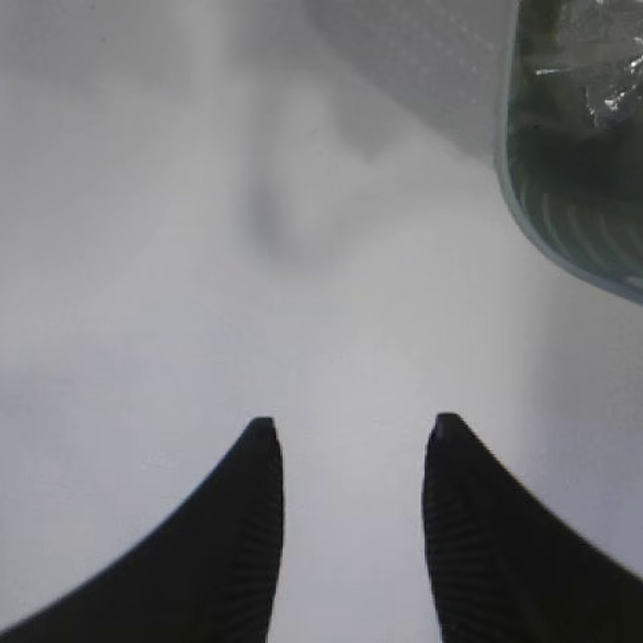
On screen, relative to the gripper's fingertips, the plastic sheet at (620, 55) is higher.
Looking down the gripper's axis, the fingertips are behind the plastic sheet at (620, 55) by 11.0cm.
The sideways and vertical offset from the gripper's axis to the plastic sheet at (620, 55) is 8.4cm to the right and 5.7cm up.
